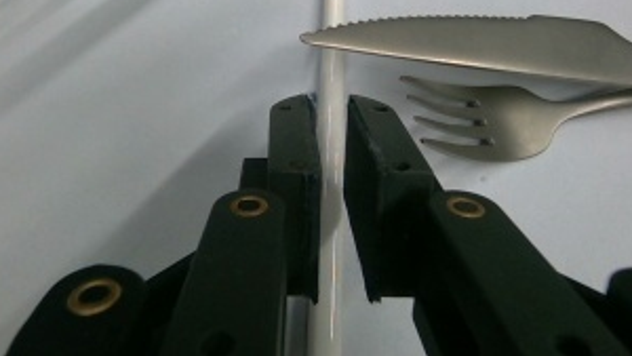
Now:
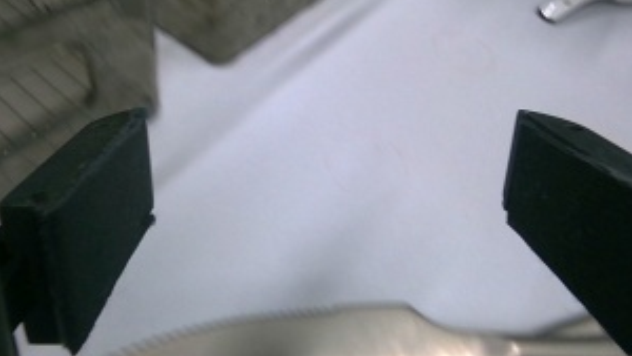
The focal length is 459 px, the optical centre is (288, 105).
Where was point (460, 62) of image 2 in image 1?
out of view
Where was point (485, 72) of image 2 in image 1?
out of view
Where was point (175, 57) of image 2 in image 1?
out of view
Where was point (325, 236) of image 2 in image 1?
out of view
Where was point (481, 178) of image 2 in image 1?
out of view
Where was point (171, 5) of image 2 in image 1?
out of view
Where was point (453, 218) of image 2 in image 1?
out of view
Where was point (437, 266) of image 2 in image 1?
[612, 0]
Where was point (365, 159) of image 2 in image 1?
out of view
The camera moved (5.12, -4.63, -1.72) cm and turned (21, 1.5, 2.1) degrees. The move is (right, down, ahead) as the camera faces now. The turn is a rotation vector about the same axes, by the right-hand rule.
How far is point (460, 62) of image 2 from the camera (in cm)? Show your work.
Same point in image 1: out of view, so can't triangulate
Depth by eye ≈ 28.3 cm
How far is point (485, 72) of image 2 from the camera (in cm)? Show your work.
Same point in image 1: out of view, so can't triangulate
Depth by eye ≈ 27.9 cm
